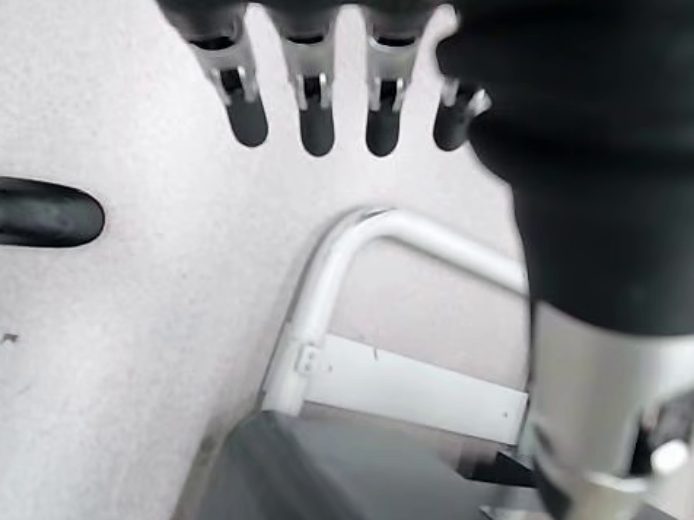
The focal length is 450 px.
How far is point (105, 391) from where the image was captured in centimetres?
48.3

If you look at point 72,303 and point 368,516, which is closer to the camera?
point 368,516

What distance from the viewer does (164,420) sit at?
0.500 metres

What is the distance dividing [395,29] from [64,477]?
538 millimetres

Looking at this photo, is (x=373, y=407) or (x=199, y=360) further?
(x=373, y=407)

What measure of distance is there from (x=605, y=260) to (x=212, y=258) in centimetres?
49.5

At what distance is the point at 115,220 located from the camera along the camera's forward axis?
0.486 metres

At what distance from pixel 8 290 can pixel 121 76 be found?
0.239 metres

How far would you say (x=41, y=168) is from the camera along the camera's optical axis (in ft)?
1.513

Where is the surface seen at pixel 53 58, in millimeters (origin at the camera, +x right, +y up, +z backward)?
(-278, 190, -457)

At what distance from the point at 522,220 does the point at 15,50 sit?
1.748 feet

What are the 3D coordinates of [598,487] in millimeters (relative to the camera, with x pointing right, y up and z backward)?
(44, -39, -76)

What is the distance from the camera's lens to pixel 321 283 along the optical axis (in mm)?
533

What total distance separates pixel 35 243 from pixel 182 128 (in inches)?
7.20

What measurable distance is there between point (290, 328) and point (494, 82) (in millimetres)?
480

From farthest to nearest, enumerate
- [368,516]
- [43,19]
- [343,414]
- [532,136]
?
[343,414] > [43,19] > [368,516] > [532,136]

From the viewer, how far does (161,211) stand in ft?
1.641

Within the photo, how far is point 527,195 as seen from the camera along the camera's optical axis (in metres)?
0.065

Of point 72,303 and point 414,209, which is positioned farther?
point 414,209

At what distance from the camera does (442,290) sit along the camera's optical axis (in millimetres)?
641

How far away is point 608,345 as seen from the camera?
6.5cm

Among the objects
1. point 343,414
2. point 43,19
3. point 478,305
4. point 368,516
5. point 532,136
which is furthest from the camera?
point 478,305

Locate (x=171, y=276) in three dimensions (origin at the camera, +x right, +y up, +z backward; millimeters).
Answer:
(-190, -18, -504)
